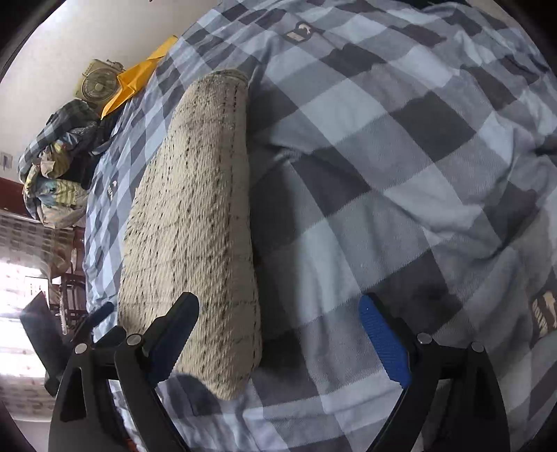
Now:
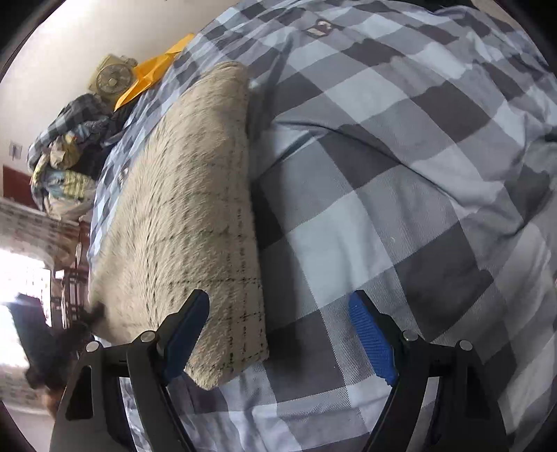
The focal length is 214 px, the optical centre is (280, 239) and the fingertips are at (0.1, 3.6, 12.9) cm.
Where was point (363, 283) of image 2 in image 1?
[332, 308]
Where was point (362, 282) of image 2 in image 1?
[332, 307]
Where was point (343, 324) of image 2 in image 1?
[316, 341]
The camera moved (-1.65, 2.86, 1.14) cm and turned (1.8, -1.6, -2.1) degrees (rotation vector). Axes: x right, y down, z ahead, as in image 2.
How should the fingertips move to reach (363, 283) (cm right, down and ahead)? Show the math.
Match in image 1: (332, 308)
Lens distortion: small
Corrected for the turn = (332, 308) rotated by (-1.8, 1.6, 2.1) degrees = (336, 318)
Parallax in y = 318 - 283 = 35 px
Pixels from centre = 318 - 239 = 79 px
Depth = (focal length · move down - pixels from centre · move ahead) / parallax = (214 · 2.86 - 79 · 1.14) / 35 = (612.04 - 90.06) / 35 = 521.98 / 35 = 14.9 cm
Right of the camera ≈ 6.2 cm
Down from the camera ≈ 3.3 cm
Offset = (right, down, depth) - fingertips = (6.2, 3.3, 14.9) - (0.1, 3.6, 12.9) = (6.1, -0.3, 2.0) cm
Between the fingers? no
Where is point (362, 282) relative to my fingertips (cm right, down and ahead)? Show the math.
Match in image 1: (332, 307)
Lens distortion: small
Corrected for the turn = (332, 307) rotated by (-1.8, 1.6, 2.1) degrees = (336, 317)
Parallax in y = 317 - 282 = 35 px
Pixels from centre = 317 - 239 = 78 px
Depth = (focal length · move down - pixels from centre · move ahead) / parallax = (214 · 2.86 - 78 · 1.14) / 35 = (612.04 - 88.92) / 35 = 523.12 / 35 = 14.9 cm
Right of the camera ≈ 6.2 cm
Down from the camera ≈ 3.2 cm
Offset = (right, down, depth) - fingertips = (6.2, 3.2, 14.9) - (0.1, 3.6, 12.9) = (6.1, -0.4, 2.0) cm
Between the fingers? no
